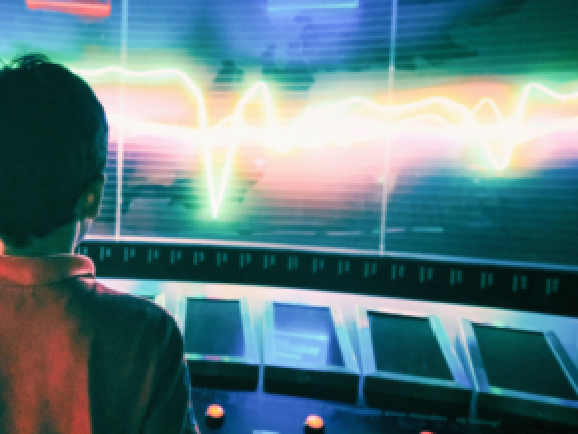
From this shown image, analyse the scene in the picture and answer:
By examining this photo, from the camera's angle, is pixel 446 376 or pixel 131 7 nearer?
pixel 446 376

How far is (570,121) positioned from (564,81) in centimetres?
13

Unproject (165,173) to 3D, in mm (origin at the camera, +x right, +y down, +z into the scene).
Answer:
(-511, -178, 2017)

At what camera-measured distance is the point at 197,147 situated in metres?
2.02

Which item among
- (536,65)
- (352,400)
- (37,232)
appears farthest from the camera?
(536,65)

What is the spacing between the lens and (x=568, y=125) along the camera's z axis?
1.95m

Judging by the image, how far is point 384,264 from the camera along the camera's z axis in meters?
1.95

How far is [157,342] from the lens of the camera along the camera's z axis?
0.77 meters

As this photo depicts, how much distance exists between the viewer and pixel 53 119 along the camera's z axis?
0.69m

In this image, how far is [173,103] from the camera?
6.56ft

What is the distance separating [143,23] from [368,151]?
1.02 m

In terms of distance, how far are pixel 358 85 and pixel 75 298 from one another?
5.06ft

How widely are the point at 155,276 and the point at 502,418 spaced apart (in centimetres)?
116

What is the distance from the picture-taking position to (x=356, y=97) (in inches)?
79.7

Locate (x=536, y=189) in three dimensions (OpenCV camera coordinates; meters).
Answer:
(0.79, -0.09, 1.99)

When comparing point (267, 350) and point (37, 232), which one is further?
point (267, 350)

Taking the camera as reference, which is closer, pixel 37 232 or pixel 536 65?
pixel 37 232

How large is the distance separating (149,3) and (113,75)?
12.9 inches

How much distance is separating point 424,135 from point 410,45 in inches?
13.0

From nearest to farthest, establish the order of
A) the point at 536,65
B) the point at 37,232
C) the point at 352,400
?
1. the point at 37,232
2. the point at 352,400
3. the point at 536,65

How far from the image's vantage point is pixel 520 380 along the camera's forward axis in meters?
1.66

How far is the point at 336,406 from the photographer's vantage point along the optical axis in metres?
1.54

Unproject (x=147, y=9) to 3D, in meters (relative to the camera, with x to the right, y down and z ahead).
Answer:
(-0.58, -0.85, 1.98)
